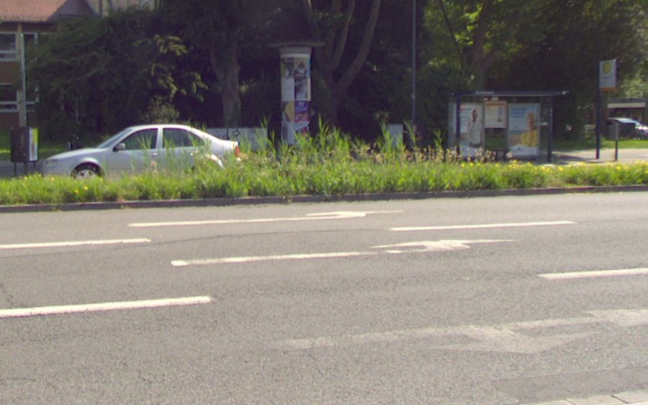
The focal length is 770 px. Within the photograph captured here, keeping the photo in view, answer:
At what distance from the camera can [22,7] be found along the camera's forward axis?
55887mm

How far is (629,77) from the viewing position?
3946 cm

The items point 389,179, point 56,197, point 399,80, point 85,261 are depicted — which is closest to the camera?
point 85,261

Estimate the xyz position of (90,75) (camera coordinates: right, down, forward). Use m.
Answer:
(-9.79, -5.17, 31.15)

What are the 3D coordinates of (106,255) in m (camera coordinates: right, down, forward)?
(-2.43, 0.59, 8.39)

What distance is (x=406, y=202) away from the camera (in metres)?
13.6

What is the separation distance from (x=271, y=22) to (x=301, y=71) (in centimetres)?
810

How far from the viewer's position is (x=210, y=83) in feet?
118

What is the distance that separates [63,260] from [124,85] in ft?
84.7

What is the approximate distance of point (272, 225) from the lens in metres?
10.8

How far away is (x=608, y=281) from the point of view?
7788 mm

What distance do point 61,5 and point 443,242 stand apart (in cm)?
5525

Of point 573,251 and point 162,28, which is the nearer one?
point 573,251

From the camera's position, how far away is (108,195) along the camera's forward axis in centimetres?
1253

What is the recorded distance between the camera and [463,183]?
1513 centimetres

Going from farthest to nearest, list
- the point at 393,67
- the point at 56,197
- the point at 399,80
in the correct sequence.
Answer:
the point at 399,80
the point at 393,67
the point at 56,197

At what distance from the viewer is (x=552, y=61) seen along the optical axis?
38.4 meters

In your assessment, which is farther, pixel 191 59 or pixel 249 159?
pixel 191 59

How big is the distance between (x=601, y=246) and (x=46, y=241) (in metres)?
6.64

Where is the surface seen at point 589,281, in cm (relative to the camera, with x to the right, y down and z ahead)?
(246, 71, 778)

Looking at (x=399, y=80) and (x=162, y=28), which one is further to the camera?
(x=399, y=80)

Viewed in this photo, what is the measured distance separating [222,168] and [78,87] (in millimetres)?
21166

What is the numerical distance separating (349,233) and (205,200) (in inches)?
138
